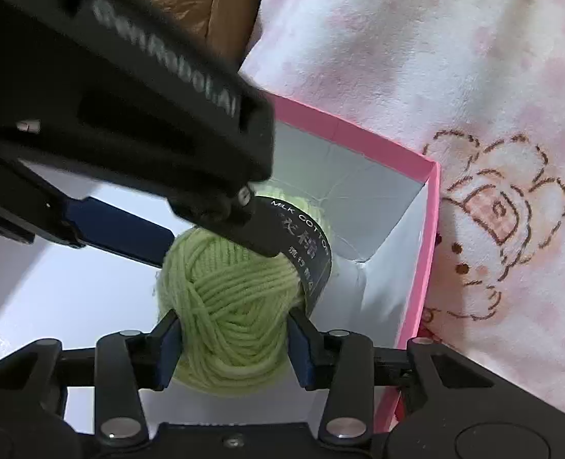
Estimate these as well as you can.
<question>Determine whether the spot at column 435, row 17 is positioned farther from the camera than the spot at column 251, row 161. (Y/N)</question>
<answer>Y.</answer>
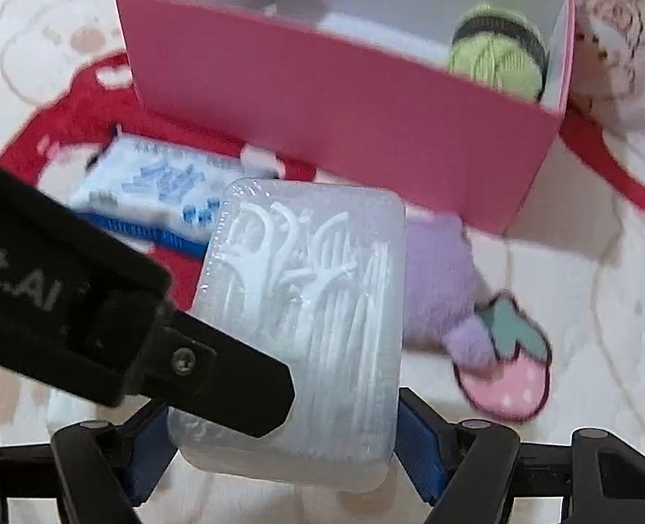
<question>Determine whether the spot at column 303, row 259 is positioned farther from the camera than the spot at column 533, row 250. (Y/N)</question>
<answer>N.</answer>
